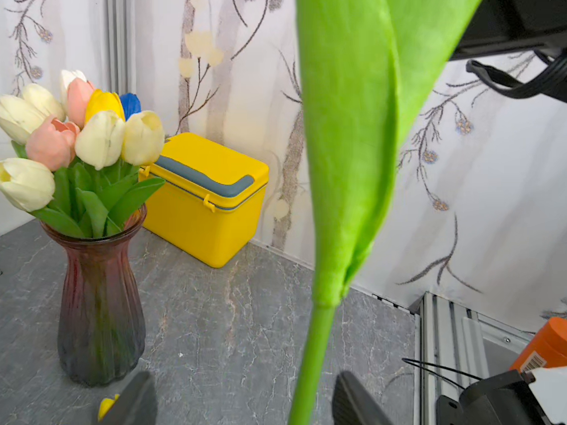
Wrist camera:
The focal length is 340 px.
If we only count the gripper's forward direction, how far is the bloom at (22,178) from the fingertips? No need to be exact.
The bloom at (22,178): 14 cm.
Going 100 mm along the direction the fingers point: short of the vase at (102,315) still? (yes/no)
Yes.
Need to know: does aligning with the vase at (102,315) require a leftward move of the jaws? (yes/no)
Yes.
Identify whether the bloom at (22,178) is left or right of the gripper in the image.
Going by the photo, left.
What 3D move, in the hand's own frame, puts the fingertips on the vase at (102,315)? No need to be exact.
The gripper should go 15 cm to the left, 18 cm down and 21 cm forward.
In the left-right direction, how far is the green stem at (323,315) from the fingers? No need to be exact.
I'd say 2 cm to the right.
